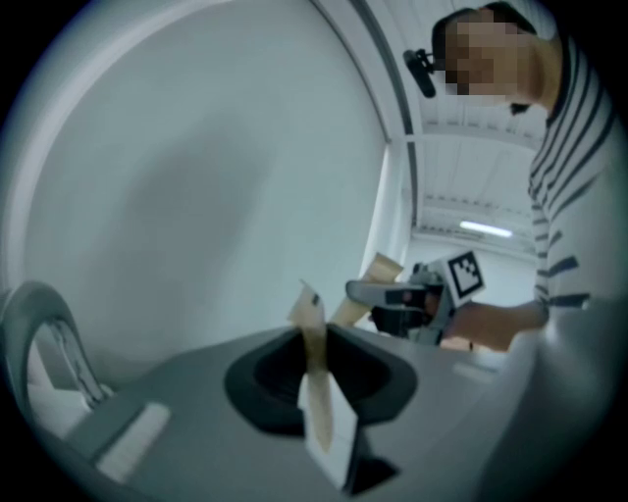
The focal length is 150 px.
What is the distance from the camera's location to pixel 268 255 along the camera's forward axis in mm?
425

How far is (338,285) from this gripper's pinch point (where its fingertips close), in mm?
778

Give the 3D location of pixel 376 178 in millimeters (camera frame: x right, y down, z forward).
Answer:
(532, -617, 1158)

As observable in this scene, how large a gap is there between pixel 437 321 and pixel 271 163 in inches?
19.15

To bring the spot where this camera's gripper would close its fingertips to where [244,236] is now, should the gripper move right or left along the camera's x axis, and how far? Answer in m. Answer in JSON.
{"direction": "left", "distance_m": 0.186}

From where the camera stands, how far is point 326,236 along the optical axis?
2.179ft

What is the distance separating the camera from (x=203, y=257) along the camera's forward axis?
0.279 meters

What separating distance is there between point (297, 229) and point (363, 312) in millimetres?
366

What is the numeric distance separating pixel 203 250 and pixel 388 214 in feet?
4.228

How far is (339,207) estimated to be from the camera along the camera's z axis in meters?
0.714

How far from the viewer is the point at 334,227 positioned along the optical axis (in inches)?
27.95

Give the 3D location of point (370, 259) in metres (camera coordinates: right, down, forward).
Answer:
(0.456, 0.077, 1.171)

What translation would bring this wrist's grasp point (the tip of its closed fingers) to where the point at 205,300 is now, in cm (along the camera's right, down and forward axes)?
(-26.2, 6.5, 18.0)

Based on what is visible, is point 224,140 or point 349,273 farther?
point 349,273

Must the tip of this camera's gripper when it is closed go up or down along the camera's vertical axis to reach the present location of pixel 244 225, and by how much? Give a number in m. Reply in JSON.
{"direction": "up", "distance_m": 0.114}

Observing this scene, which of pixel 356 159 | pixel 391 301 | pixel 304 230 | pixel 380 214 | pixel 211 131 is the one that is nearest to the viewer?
pixel 391 301

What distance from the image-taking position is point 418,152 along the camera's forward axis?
1368mm

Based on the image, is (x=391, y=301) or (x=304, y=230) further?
(x=304, y=230)

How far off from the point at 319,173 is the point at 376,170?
0.854 m

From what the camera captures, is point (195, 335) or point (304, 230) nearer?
point (195, 335)

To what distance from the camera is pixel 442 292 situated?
147mm

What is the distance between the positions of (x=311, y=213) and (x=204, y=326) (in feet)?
1.612

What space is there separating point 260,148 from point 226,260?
30.3 cm

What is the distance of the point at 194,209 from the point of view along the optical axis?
0.814ft

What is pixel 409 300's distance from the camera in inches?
6.74

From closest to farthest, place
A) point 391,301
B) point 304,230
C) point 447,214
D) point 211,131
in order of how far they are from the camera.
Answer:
point 391,301 < point 211,131 < point 304,230 < point 447,214

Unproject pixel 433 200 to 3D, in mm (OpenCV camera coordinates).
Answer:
(2264, -949, 2315)
